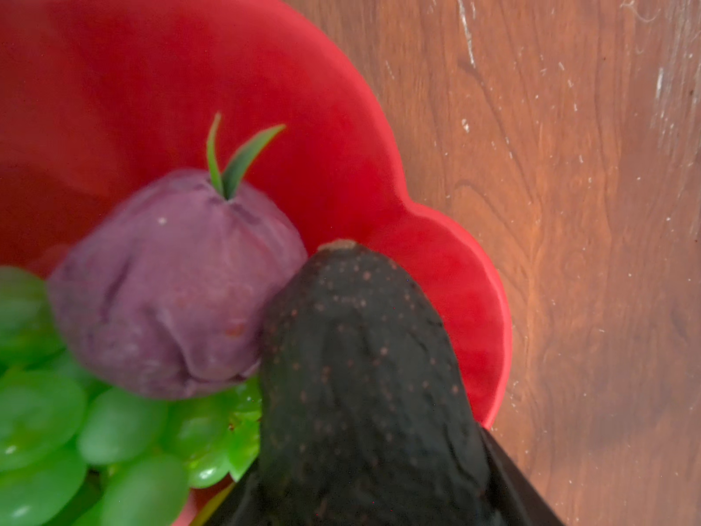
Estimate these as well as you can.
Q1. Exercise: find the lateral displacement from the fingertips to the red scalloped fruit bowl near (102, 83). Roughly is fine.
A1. left by 3 in

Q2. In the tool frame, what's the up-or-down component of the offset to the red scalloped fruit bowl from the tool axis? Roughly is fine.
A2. up by 4 in

